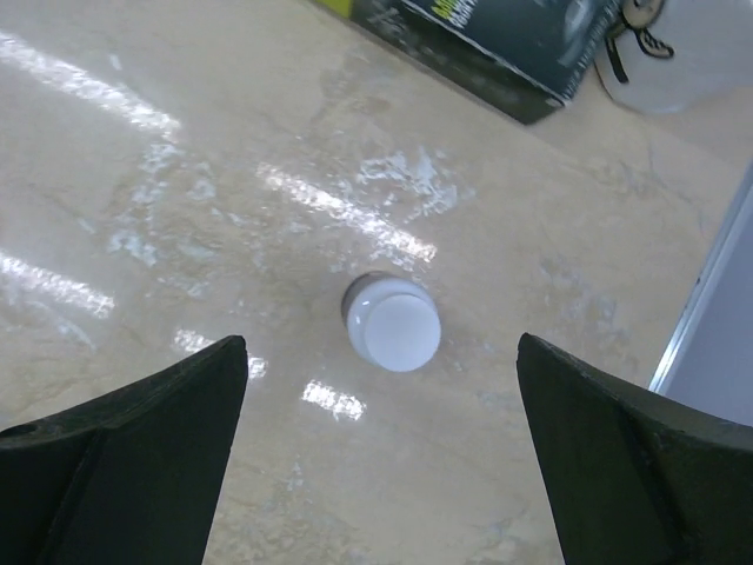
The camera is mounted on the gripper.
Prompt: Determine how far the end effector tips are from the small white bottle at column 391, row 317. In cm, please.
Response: Around 7.7 cm.

